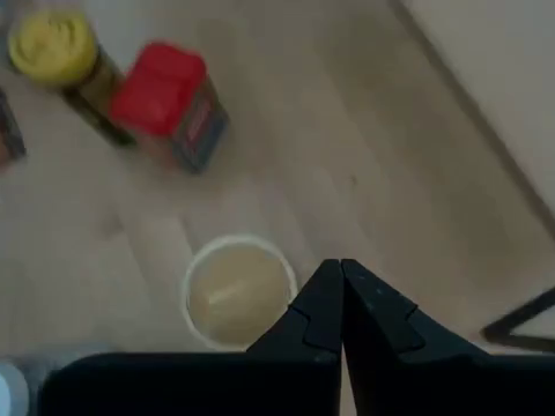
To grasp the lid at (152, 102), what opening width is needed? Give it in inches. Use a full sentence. The width of the lid at (152, 102) is 1.8in.
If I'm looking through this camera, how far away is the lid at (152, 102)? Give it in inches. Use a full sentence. The z-distance from the camera to the lid at (152, 102) is 9.7in.
